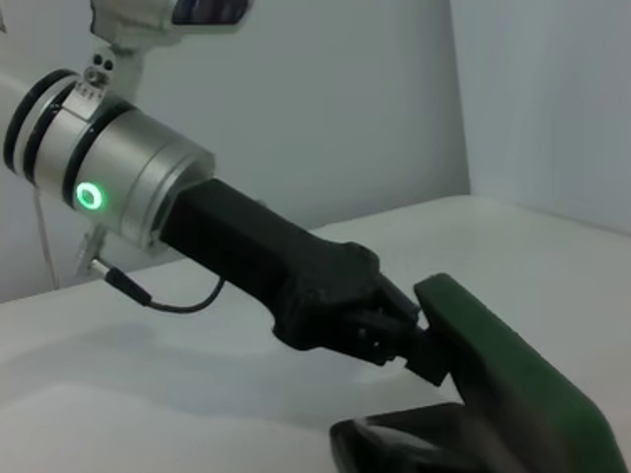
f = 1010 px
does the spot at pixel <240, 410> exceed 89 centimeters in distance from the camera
No
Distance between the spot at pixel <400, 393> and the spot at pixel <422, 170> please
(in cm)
41.0
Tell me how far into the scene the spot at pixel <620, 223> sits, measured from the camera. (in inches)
29.3
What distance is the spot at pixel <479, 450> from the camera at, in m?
0.446
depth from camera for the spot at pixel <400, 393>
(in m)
0.554
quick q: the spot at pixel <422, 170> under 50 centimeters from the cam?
No
